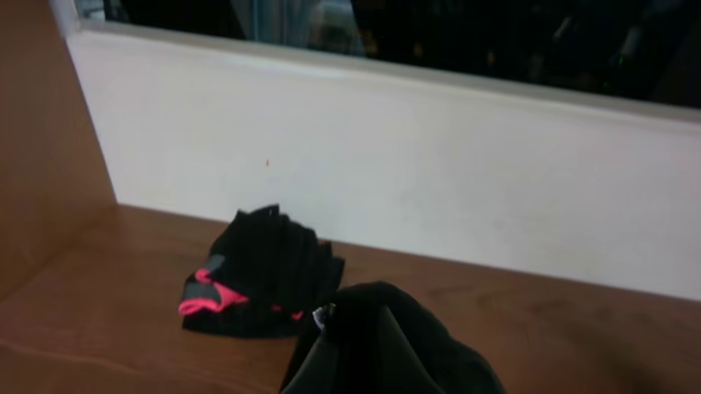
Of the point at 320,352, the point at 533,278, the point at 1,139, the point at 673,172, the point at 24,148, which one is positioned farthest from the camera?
the point at 533,278

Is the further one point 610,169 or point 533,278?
point 533,278

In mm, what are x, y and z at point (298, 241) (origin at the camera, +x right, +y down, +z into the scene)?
(-94, 76, 615)

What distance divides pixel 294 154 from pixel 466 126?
319 mm

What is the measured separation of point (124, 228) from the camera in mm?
743

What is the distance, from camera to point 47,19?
0.583 meters

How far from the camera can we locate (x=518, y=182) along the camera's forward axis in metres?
0.658

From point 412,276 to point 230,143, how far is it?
44.7 cm

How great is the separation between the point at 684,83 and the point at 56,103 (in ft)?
3.558

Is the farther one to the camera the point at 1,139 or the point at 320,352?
the point at 1,139

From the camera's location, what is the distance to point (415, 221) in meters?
0.735

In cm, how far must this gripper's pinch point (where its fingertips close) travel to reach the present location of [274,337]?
53.3

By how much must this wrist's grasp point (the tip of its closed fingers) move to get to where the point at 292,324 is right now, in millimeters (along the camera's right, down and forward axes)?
(-96, 172, 478)

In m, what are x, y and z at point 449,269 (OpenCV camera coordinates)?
(0.205, 0.154, 0.755)

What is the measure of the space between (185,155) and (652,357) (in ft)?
3.128

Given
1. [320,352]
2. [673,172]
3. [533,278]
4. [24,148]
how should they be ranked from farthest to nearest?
[533,278]
[673,172]
[24,148]
[320,352]

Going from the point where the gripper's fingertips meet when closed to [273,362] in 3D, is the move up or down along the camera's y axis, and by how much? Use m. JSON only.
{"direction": "down", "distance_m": 0.220}

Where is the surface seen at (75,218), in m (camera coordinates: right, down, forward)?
(-0.549, 0.041, 0.695)

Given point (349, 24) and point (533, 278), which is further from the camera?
point (533, 278)

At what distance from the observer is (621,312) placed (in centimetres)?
71.2

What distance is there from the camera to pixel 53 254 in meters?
0.658

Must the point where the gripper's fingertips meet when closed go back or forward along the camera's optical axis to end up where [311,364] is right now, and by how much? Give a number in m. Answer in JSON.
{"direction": "back", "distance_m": 0.033}

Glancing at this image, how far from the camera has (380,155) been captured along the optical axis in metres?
0.664

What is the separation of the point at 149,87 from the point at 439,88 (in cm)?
51.8

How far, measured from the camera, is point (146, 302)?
60.3cm

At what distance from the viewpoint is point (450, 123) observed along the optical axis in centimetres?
61.4

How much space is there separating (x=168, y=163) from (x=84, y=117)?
0.554ft
